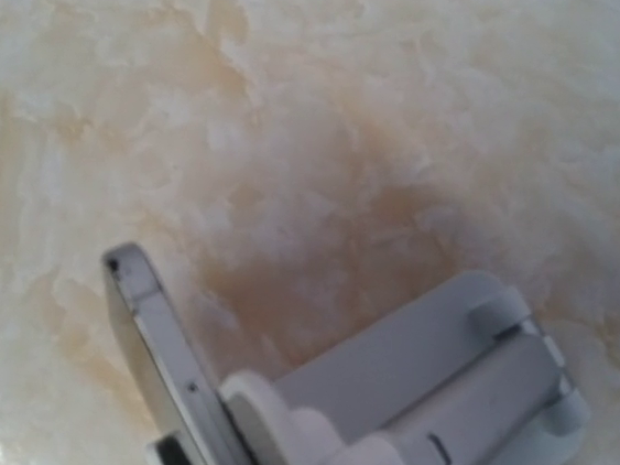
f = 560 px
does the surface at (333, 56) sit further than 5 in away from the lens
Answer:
Yes
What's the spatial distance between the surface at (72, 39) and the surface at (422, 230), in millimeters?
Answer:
157
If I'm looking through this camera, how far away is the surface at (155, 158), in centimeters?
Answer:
19.7
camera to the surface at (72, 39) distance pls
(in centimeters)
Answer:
21.2
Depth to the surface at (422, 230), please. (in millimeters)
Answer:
182
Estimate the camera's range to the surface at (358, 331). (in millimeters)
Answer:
177
